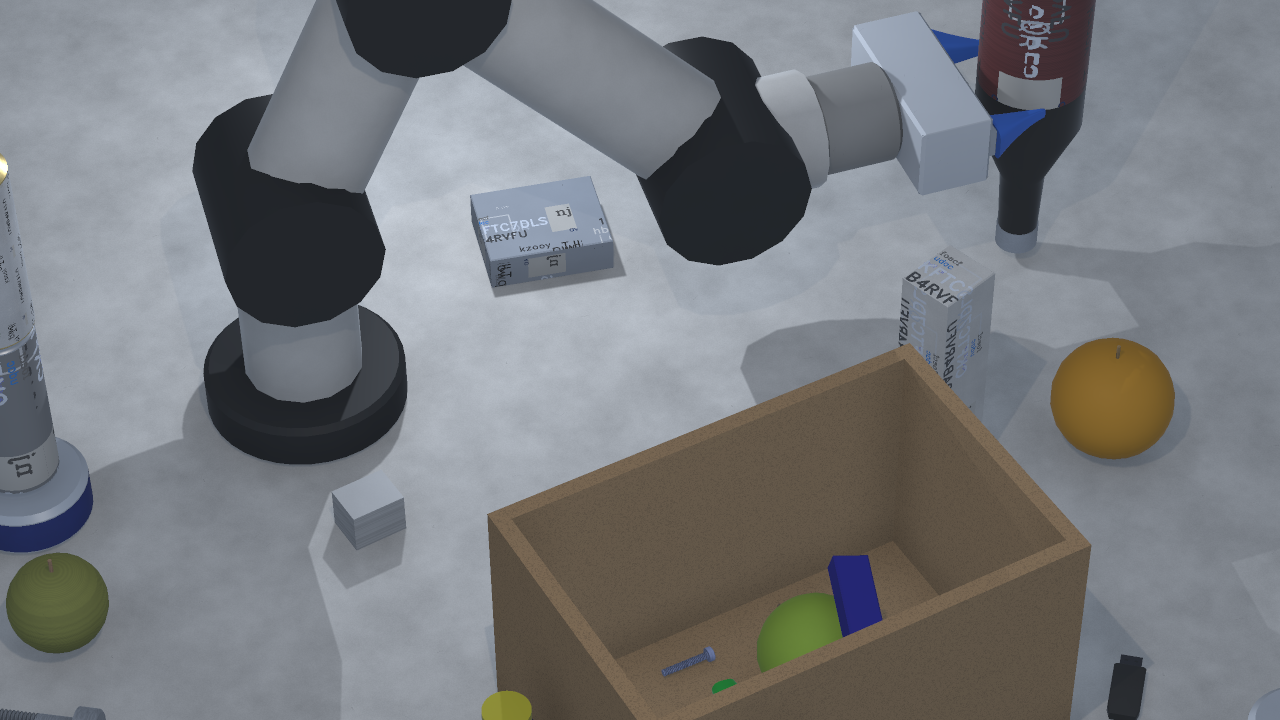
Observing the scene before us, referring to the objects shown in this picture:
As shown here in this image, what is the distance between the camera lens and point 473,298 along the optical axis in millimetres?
2400

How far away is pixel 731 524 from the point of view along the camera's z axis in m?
2.123

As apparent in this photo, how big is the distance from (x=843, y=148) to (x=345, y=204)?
345 millimetres

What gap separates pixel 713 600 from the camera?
2.163m

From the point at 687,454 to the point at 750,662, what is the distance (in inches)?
6.62

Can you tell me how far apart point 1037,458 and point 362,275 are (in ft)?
1.562

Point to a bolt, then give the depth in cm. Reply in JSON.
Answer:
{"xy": [690, 661], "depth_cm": 214.0}

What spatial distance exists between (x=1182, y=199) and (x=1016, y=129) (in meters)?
0.250

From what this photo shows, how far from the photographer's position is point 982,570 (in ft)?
6.935

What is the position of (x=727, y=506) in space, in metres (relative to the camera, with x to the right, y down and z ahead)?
(0.055, 0.092, 2.109)

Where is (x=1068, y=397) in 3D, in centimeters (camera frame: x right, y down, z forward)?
(28.6, 2.5, 224.2)

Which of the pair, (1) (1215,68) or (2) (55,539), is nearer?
(2) (55,539)

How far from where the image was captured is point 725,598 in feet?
7.115

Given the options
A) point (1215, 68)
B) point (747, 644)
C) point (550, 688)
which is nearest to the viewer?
point (550, 688)

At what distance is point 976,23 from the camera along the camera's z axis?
2.623 metres

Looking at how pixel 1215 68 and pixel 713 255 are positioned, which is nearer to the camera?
pixel 713 255

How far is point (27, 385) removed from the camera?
2153 millimetres

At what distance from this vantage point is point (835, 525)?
218.0cm
